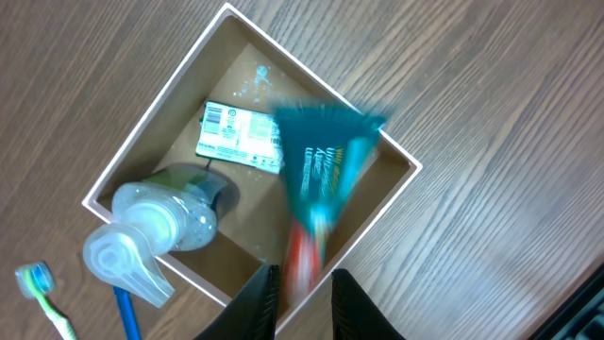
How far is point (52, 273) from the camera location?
0.352m

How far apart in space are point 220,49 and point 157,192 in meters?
0.124

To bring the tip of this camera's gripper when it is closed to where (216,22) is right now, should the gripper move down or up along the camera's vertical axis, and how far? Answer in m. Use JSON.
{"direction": "up", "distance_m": 0.140}

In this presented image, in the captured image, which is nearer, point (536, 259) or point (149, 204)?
point (149, 204)

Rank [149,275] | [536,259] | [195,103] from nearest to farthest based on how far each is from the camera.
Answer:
[149,275] < [195,103] < [536,259]

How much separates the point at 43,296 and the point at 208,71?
0.333 m

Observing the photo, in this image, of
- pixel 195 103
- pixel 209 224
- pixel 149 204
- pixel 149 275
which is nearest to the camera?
pixel 149 275

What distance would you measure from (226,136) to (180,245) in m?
0.116

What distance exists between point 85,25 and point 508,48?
0.435 meters

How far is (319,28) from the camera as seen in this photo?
1.017ft

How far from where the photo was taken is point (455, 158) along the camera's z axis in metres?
0.336

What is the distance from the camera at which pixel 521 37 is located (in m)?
0.314

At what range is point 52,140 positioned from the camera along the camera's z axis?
328 mm

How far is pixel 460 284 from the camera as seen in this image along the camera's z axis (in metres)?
0.362

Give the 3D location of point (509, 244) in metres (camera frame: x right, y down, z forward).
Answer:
(0.240, 0.085, 0.355)

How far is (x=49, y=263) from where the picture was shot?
1.150 ft

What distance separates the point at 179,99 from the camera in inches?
9.74

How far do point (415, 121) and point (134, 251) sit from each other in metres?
0.284

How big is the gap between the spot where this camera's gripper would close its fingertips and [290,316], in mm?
176

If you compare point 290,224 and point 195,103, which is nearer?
point 195,103

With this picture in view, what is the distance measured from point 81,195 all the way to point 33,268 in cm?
10.6

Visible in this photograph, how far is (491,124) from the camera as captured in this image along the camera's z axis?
33.0cm

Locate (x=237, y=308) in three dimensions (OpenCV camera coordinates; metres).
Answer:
(-0.014, 0.029, 0.066)

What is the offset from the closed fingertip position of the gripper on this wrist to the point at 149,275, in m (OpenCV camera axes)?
(-0.087, 0.026, 0.079)

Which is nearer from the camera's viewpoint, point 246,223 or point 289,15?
point 289,15

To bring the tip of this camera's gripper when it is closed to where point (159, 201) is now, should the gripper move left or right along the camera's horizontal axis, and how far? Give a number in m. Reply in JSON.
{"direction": "left", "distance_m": 0.102}

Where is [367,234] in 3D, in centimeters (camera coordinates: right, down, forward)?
(7.3, 7.3, 35.0)
